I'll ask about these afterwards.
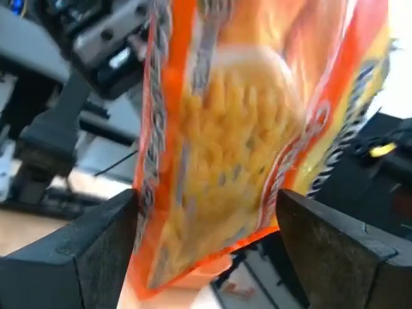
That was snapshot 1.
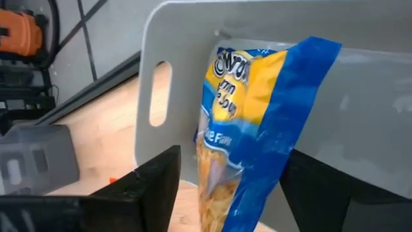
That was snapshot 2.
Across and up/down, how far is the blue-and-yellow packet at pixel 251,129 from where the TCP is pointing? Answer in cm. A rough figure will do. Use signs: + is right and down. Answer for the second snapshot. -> [1, -2]
